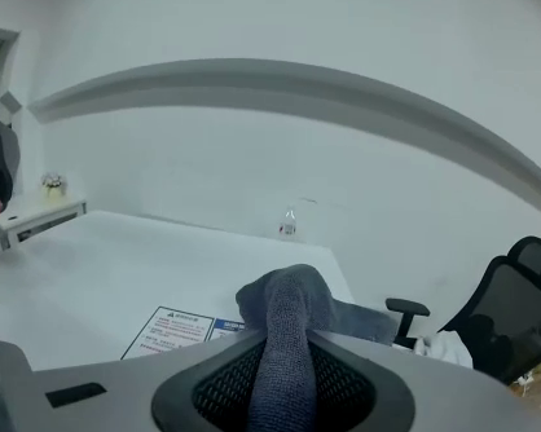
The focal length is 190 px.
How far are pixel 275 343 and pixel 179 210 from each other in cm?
106.0

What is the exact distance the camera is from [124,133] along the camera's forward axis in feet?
3.232

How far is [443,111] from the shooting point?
22.42 inches

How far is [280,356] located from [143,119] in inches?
50.03

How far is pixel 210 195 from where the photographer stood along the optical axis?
0.965 m

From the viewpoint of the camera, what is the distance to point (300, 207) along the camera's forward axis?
889 mm

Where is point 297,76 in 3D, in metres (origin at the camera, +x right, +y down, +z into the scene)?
(0.099, -0.574, 0.716)

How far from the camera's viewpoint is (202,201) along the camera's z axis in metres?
0.980

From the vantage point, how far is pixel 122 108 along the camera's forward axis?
37.51 inches

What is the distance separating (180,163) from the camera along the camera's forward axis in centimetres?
95.8

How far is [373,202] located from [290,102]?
573 mm

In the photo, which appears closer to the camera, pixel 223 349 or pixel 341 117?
pixel 223 349

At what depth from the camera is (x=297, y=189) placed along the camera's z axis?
0.873 metres

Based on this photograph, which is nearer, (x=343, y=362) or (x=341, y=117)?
(x=343, y=362)

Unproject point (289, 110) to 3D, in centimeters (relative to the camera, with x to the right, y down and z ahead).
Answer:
(7.5, -46.0, 80.1)

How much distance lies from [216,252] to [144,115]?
1.109 metres

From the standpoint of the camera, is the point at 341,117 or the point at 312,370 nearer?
the point at 312,370

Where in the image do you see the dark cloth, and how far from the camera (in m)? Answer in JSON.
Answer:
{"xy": [282, 303], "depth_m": 0.106}
